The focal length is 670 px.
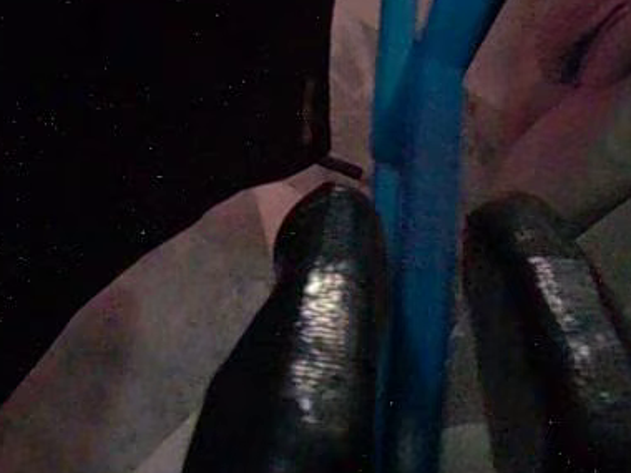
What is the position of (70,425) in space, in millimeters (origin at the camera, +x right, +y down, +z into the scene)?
(-248, 192, 725)

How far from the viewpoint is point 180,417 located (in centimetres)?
75.2

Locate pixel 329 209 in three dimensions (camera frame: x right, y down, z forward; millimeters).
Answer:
(2, -4, 88)

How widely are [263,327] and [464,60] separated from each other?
53 millimetres

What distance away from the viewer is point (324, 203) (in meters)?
0.090

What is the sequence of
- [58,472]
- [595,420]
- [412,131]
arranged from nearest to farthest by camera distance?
1. [595,420]
2. [412,131]
3. [58,472]

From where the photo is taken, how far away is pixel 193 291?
787 millimetres

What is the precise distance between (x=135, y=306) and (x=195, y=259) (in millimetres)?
83

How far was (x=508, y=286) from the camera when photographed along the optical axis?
7.4 centimetres

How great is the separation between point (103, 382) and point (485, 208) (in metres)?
0.714

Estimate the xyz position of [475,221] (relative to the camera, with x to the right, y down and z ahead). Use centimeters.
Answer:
(2.2, -0.2, 8.9)

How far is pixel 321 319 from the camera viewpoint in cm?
6.8

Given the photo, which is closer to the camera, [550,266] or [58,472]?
[550,266]

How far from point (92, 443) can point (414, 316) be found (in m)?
0.713

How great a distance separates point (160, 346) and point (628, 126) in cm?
53.1

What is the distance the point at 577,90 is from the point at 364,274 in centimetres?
61.2

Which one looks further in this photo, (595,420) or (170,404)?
(170,404)

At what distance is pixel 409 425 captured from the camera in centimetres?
8.0

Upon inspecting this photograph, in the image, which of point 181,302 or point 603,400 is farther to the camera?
point 181,302

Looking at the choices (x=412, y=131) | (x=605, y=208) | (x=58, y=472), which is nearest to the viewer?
(x=412, y=131)

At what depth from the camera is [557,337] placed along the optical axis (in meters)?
0.065

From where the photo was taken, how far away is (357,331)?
0.067m

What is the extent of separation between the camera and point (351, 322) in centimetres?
6.8
